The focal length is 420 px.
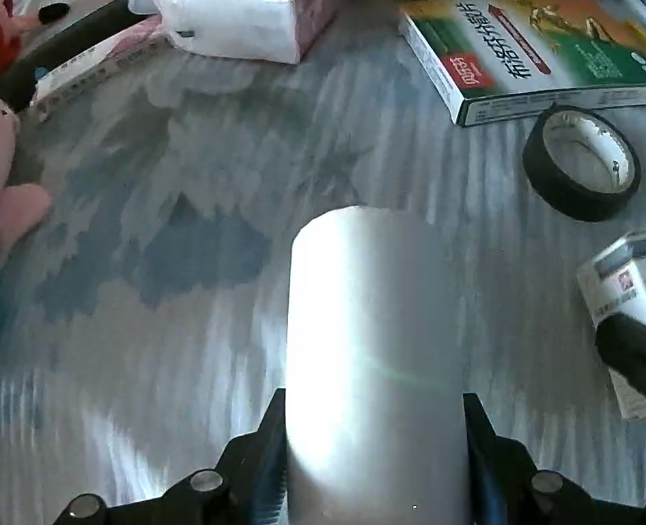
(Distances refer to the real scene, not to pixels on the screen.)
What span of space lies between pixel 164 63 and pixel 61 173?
0.081 metres

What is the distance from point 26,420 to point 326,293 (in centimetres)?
13.8

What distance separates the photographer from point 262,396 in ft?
0.421

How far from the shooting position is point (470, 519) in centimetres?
7.5

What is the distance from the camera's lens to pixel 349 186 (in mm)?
158

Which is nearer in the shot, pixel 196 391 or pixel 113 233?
pixel 196 391

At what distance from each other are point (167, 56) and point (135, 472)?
20.8cm

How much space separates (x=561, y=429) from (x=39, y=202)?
244mm

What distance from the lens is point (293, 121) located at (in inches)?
6.89

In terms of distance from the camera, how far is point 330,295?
0.101 meters

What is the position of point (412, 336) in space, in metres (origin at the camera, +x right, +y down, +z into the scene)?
(0.020, 0.017, 0.093)

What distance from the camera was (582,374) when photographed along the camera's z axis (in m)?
0.120

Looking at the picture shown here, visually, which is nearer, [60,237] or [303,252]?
[303,252]

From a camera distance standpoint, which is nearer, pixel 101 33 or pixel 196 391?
pixel 196 391

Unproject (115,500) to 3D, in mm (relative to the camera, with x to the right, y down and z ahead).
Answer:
(-76, 80, 117)

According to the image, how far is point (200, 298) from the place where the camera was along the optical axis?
145mm

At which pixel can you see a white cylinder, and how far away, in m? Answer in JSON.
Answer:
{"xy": [374, 379], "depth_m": 0.087}

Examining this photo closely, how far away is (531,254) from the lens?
0.139 metres
